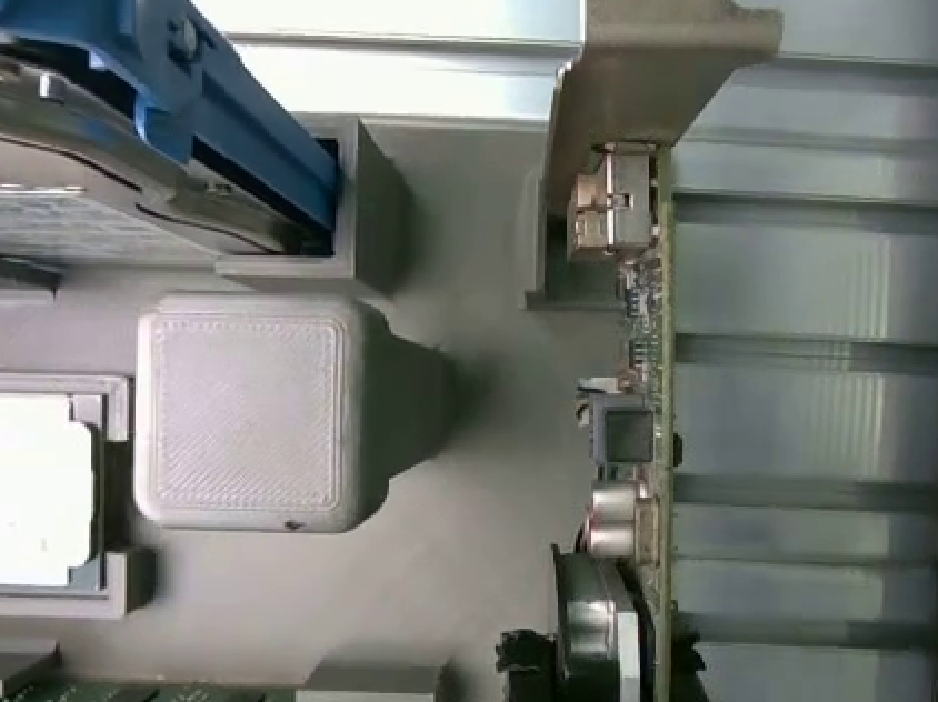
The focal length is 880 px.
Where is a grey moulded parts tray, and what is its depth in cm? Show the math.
Pixel: (283, 405)
Edges: (292, 296), (292, 529)
Size in the image = 529 - 296 = 233 px
Actual size ~ 2.8 cm
Distance = focal length * actual size / size in the image = 880 * 2.8 / 233 = 10.6 cm
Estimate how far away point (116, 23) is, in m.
0.098
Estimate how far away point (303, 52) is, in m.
0.248
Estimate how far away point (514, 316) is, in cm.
24.5
